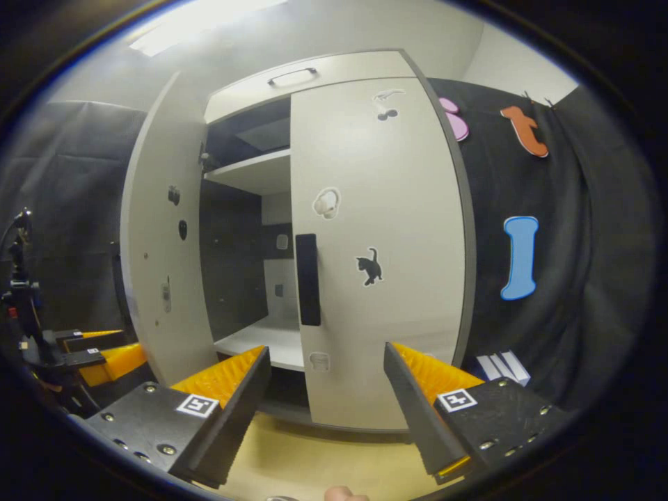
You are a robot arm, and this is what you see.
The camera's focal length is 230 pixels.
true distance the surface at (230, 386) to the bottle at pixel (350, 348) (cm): not in the image
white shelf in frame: yes
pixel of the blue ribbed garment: no blue ribbed garment visible
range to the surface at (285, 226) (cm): 67.2
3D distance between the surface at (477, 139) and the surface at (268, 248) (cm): 80.7
